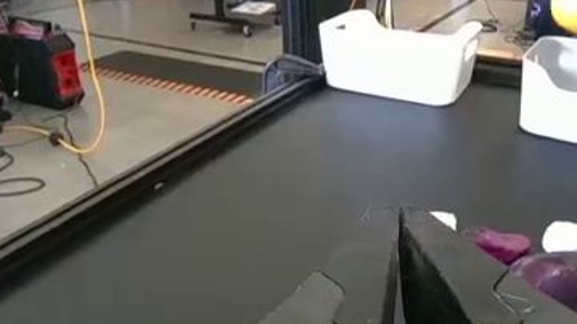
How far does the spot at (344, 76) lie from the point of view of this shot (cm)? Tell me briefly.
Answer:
The estimated depth of the spot at (344, 76) from the camera is 68 centimeters.
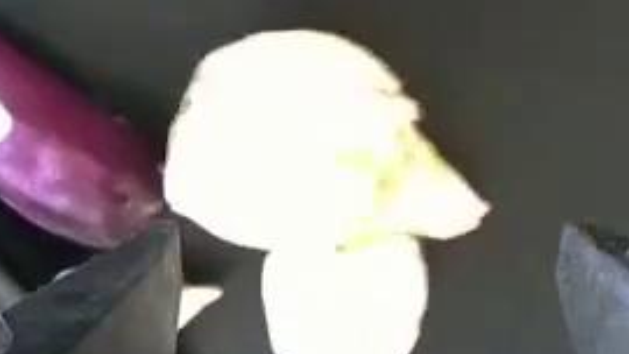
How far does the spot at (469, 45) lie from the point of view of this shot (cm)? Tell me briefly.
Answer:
The estimated depth of the spot at (469, 45) from the camera is 14 centimeters.
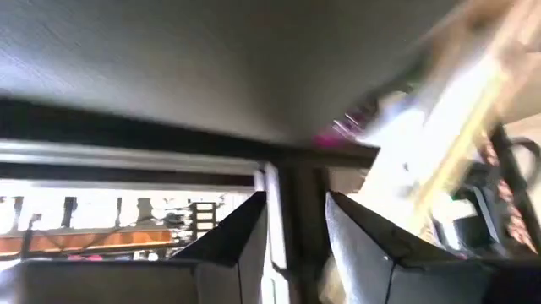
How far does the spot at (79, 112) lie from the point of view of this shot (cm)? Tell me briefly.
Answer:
The estimated depth of the spot at (79, 112) from the camera is 10 centimeters.
